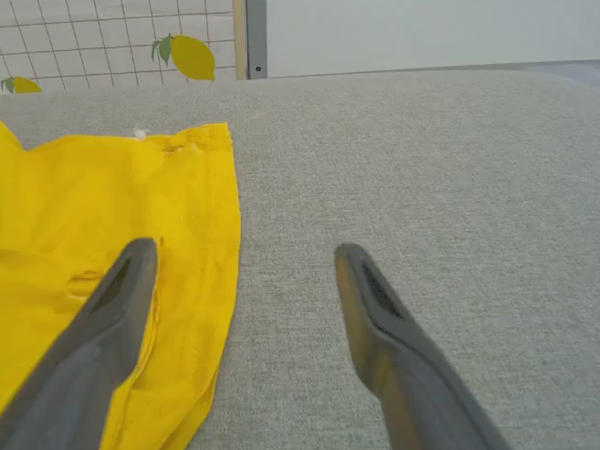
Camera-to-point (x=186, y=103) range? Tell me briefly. Around 33.8 cm.
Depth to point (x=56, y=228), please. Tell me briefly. Maybe 20.3 cm.
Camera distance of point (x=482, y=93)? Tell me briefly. Close to 37.4 cm.
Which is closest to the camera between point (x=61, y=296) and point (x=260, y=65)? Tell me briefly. Point (x=61, y=296), it seems.
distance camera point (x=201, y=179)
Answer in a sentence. The camera is 24.2 cm from point (x=201, y=179).
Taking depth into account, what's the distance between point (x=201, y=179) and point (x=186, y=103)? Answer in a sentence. I get 12.4 cm.
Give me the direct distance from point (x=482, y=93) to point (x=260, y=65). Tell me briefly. About 70.6 cm apart.
